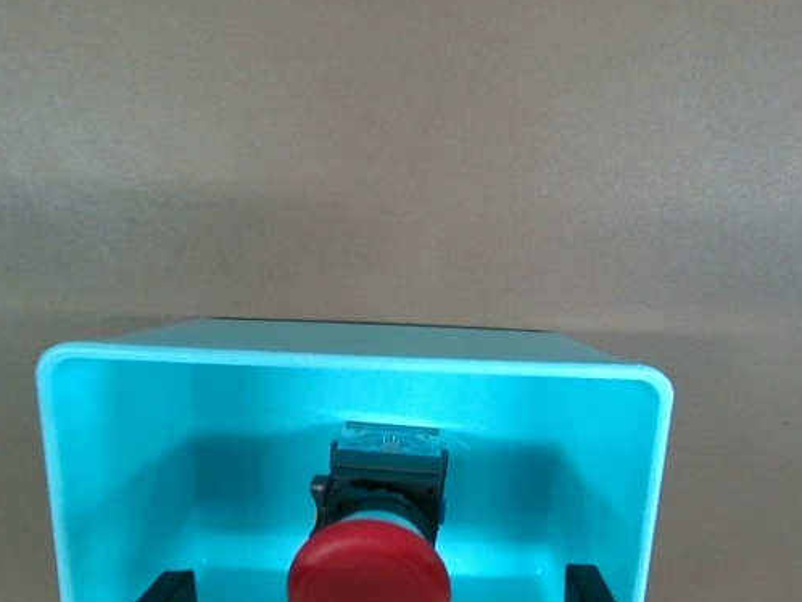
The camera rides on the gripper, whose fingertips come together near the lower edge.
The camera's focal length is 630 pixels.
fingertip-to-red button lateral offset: 2 millimeters left.
